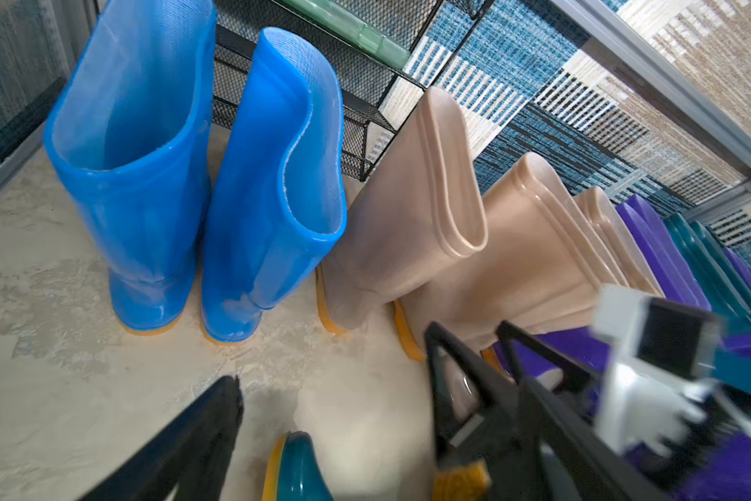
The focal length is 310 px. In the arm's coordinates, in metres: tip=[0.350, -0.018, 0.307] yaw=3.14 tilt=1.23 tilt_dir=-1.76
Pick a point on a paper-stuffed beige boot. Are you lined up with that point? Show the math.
Paper-stuffed beige boot: at (417, 219)
Where the gripper would land if it went straight down: (240, 465)
Error right in the picture ≈ 0.058 m
Error up in the picture ≈ 0.128 m
Picture right, in the arm's axes = (cos(yaw), sin(yaw)) = (cos(3.14), sin(3.14)) = (-1.000, 0.002)
Picture up, in the arm's axes = (-sin(yaw), cos(yaw)) = (-0.002, -1.000)
Move = error right * picture right + error up * picture up = 0.058 * (-1.000, 0.002) + 0.128 * (-0.002, -1.000) = (-0.058, -0.128) m
Target = tip + move = (0.350, -0.018) + (-0.058, -0.128) = (0.292, -0.146) m
Length of the move = sqrt((-0.058)^2 + (-0.128)^2) = 0.141 m
Lined up (within 0.02 m)? 0.141 >= 0.02, so no
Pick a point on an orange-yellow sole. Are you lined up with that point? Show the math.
Orange-yellow sole: at (327, 321)
Where the gripper would land if it went straight down: (240, 465)
Error right in the picture ≈ 0.064 m
Error up in the picture ≈ 0.139 m
Picture right, in the arm's axes = (cos(yaw), sin(yaw)) = (cos(3.14), sin(3.14)) = (-1.000, 0.002)
Picture up, in the arm's axes = (-sin(yaw), cos(yaw)) = (-0.002, -1.000)
Move = error right * picture right + error up * picture up = 0.064 * (-1.000, 0.002) + 0.139 * (-0.002, -1.000) = (-0.064, -0.139) m
Target = tip + move = (0.350, -0.018) + (-0.064, -0.139) = (0.286, -0.157) m
Length of the move = sqrt((-0.064)^2 + (-0.139)^2) = 0.153 m
Lined up (within 0.02 m)? 0.153 >= 0.02, so no
